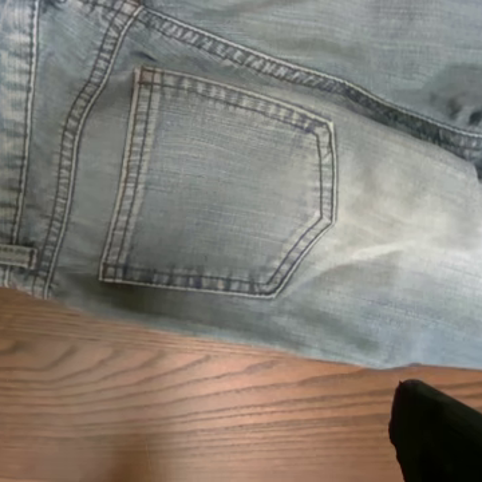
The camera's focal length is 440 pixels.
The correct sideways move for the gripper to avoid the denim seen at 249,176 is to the left.
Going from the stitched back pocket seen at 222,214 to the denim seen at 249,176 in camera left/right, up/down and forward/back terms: 16 mm to the right, 23 mm up and 6 mm back.
